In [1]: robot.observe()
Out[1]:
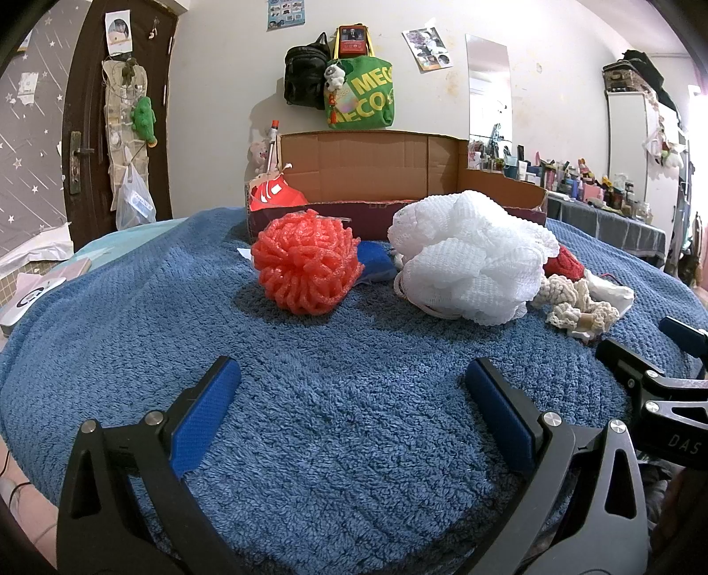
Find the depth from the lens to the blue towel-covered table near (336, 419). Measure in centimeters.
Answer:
about 8.6cm
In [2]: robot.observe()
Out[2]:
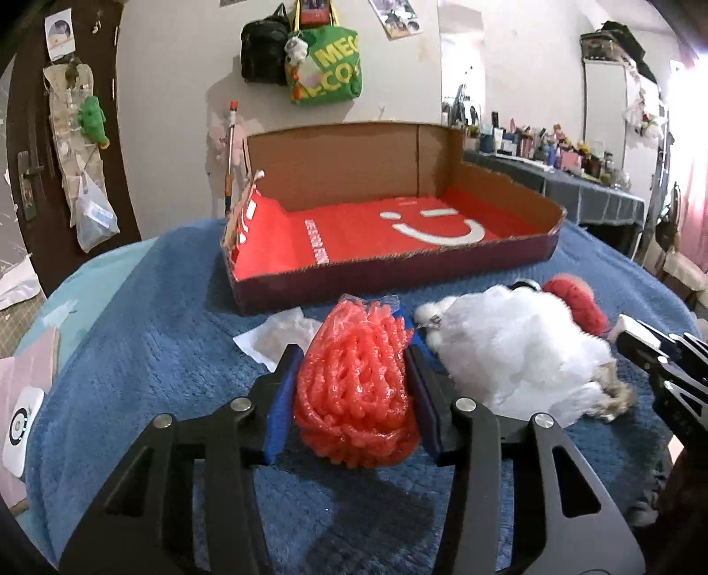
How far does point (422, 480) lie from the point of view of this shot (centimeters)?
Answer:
about 10.4cm
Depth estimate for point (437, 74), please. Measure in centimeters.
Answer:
about 105.9cm
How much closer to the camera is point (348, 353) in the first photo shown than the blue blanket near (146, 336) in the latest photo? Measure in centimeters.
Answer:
6.2cm
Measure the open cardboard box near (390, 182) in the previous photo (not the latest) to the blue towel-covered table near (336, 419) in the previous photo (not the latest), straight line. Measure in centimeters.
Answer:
about 48.0cm
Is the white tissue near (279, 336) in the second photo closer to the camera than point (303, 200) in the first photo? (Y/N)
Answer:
Y
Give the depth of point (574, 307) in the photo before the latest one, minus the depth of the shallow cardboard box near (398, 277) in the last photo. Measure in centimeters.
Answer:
-9.6cm
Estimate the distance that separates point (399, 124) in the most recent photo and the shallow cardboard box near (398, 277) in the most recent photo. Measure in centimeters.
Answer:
about 30.8cm
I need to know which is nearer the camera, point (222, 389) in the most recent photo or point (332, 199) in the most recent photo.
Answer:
point (222, 389) in the most recent photo
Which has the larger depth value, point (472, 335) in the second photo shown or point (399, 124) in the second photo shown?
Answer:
point (399, 124) in the second photo shown
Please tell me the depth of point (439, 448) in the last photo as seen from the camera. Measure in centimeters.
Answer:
about 6.1cm
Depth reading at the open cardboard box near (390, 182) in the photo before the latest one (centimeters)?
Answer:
about 49.5cm
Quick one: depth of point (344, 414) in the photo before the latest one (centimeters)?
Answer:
about 8.8cm
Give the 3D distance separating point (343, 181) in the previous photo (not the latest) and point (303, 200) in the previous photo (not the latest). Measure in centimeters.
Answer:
about 8.5cm
